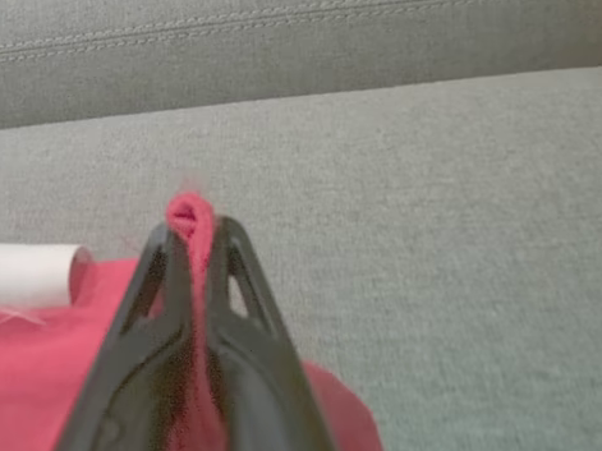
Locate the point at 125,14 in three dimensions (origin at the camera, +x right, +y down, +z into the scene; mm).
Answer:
(-106, -130, 369)

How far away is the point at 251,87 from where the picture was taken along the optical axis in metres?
0.381

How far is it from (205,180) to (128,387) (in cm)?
17.4

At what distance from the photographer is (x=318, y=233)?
221mm

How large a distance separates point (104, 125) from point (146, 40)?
0.109 metres

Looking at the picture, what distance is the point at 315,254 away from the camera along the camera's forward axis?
21.4 centimetres

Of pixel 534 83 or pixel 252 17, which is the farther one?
pixel 252 17

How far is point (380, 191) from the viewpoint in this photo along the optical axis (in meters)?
0.234

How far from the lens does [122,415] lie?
0.068 metres

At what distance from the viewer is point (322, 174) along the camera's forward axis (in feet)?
0.796

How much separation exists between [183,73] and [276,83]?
57 mm

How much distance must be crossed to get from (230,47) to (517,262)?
8.93 inches

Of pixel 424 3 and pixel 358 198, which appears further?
pixel 424 3

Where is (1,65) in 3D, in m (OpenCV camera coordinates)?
(-0.189, -0.102, 0.372)

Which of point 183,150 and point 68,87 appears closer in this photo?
point 183,150

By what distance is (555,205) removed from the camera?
227mm

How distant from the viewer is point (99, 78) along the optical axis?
0.376 meters

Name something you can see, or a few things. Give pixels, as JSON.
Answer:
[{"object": "small white tag", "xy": [8, 274]}]
